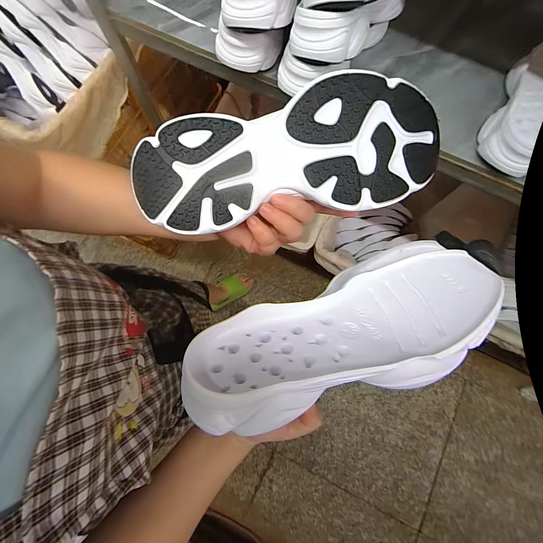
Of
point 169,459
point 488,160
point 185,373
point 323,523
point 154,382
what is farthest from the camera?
point 323,523

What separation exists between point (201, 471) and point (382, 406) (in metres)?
1.111

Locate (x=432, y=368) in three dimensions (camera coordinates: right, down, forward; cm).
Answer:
(12.1, 7.3, 21.4)

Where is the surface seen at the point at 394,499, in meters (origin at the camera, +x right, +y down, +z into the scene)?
(0.472, 0.878, 1.096)

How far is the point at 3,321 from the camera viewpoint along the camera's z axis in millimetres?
164

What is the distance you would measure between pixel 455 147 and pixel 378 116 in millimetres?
255

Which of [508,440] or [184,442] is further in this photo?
[508,440]

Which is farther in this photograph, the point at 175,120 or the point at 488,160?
the point at 488,160

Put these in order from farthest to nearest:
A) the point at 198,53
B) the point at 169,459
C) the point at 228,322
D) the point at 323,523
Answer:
the point at 323,523, the point at 198,53, the point at 169,459, the point at 228,322

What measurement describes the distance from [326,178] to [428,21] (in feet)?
1.459

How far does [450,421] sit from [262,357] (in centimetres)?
130.7

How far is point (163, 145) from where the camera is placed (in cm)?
23.6

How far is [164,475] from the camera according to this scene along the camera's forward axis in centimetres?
28.5

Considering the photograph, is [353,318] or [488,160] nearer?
[353,318]

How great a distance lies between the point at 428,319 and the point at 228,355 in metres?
0.177

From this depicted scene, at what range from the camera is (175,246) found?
1.369m

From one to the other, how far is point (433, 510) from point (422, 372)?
4.275 feet

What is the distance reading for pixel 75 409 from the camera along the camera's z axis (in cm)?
19.4

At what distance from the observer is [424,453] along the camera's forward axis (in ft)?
3.750

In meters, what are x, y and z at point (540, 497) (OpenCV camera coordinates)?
(0.992, 0.833, 1.050)

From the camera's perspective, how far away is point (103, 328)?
0.728 feet

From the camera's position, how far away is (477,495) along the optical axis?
3.550 feet

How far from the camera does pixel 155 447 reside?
0.417 m
